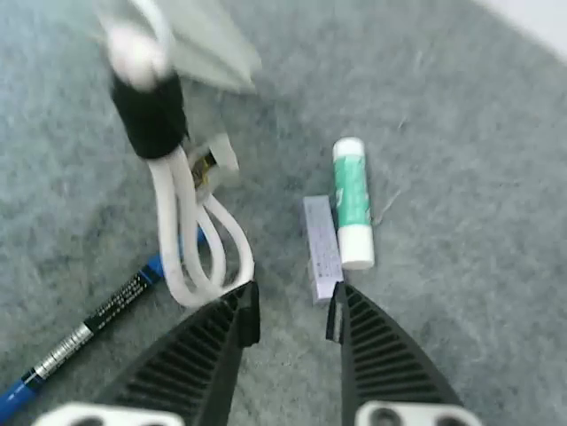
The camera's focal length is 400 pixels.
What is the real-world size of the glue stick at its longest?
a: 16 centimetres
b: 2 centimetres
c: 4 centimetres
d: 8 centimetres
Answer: d
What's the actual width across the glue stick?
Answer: 2 centimetres.
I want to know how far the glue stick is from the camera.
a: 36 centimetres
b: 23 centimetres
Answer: b
